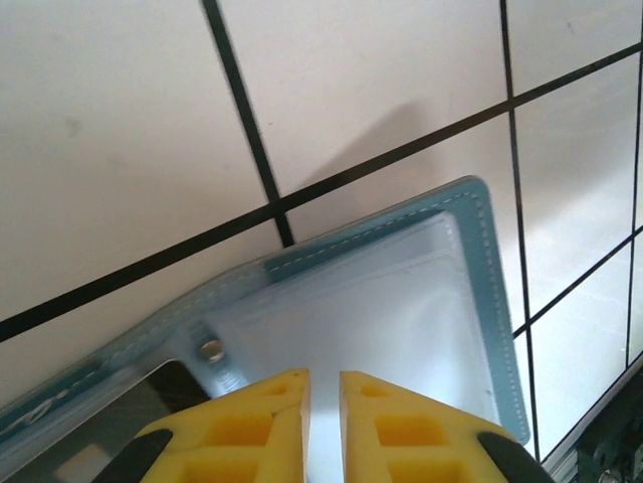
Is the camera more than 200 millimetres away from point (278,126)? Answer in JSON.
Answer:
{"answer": false}
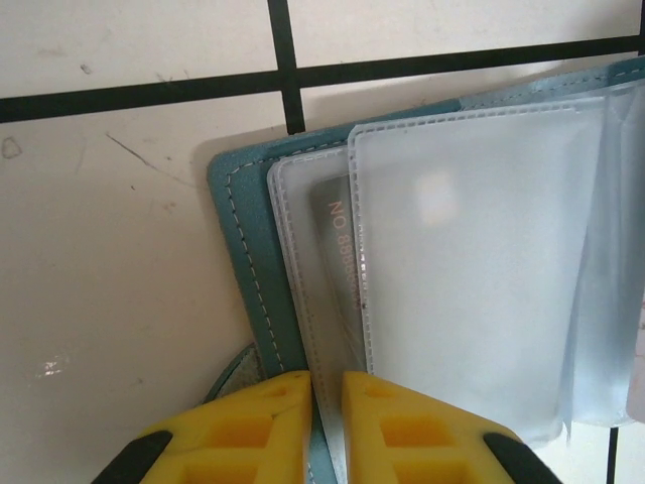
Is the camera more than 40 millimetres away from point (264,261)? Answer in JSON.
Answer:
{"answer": true}
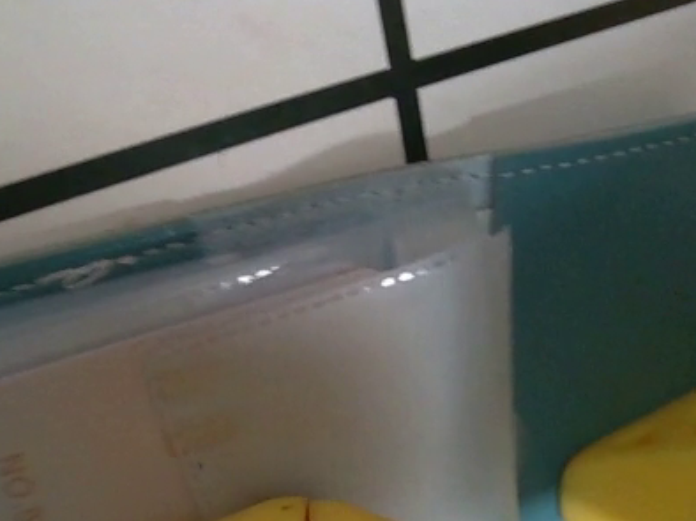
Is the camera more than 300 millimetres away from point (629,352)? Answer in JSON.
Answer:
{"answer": false}
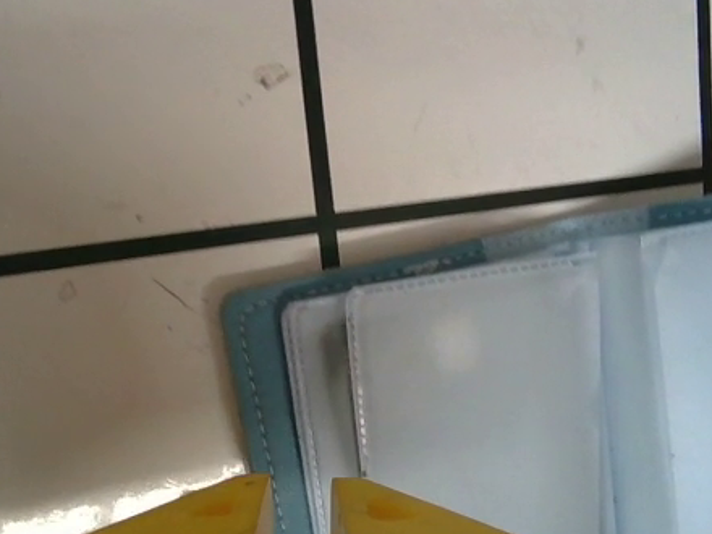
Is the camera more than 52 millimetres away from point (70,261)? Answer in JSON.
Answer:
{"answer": true}
